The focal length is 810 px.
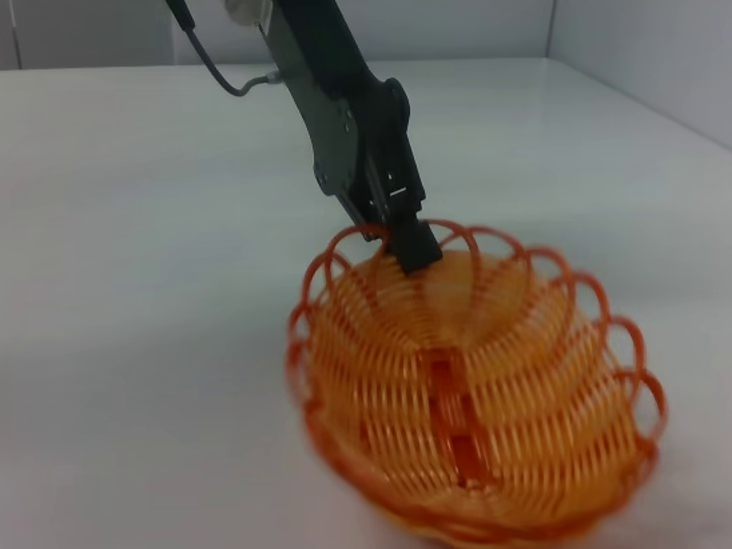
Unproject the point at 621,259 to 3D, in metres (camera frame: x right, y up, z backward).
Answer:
(0.146, 0.008, -0.461)

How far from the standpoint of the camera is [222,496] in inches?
11.25

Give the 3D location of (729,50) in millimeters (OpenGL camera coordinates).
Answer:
(287, 177, -637)

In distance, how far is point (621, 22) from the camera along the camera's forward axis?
2.533 feet

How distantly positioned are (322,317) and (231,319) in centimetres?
7.7

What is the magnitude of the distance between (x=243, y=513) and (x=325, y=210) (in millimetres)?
257

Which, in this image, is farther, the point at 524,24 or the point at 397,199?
the point at 524,24

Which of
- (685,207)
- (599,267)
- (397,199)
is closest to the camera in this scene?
(397,199)

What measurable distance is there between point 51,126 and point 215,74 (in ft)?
0.555

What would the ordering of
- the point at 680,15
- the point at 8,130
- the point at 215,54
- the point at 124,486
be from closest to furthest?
the point at 124,486 → the point at 8,130 → the point at 680,15 → the point at 215,54

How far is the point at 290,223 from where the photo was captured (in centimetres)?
48.6

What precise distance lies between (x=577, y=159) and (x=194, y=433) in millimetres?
397

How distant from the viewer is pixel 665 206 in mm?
534

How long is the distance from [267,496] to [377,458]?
4.1 cm

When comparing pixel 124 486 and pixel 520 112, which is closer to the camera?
pixel 124 486

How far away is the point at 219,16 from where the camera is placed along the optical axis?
80.5cm

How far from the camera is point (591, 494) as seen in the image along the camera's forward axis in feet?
0.858

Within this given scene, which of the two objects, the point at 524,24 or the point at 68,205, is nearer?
the point at 68,205

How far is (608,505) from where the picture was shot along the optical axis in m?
0.249

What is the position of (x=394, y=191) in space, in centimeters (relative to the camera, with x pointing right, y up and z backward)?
(1.2, 3.5, -34.4)

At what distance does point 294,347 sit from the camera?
350mm

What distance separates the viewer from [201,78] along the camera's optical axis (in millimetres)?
764

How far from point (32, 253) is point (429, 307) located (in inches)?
8.72
